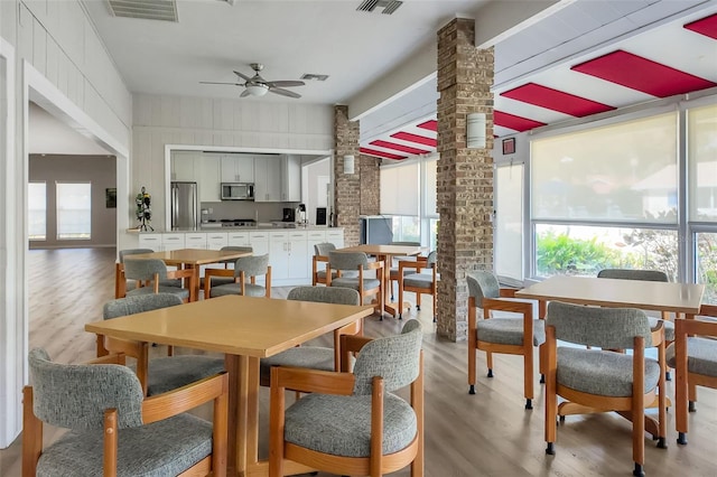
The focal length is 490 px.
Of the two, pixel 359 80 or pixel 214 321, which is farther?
pixel 359 80

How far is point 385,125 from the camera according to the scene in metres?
10.2

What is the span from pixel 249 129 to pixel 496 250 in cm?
526

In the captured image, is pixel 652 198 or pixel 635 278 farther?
pixel 652 198

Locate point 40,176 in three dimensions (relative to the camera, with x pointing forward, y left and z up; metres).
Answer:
(16.81, 10.92, 2.14)

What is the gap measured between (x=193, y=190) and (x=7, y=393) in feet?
27.2

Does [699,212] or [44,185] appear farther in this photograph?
[44,185]

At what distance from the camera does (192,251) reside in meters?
5.88

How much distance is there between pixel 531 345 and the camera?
3295 mm

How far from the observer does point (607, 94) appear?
21.1 ft

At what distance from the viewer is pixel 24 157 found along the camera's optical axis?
3.16 metres

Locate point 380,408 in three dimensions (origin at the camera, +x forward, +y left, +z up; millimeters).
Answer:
(1726, -77, -599)

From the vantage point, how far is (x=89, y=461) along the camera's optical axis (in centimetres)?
163

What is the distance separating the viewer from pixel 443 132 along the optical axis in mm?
5289

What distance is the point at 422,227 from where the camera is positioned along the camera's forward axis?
1245cm

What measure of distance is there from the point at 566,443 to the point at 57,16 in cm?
490

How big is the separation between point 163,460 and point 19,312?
6.85 feet

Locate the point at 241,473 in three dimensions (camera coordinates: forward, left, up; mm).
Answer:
(2123, 508, -1019)

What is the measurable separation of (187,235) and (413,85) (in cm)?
444

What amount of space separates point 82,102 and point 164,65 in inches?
90.8

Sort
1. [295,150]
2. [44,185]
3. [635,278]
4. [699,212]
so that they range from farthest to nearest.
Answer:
[44,185], [295,150], [699,212], [635,278]

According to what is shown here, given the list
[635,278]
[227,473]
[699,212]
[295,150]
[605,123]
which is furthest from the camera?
[295,150]

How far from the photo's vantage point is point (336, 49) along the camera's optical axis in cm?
629
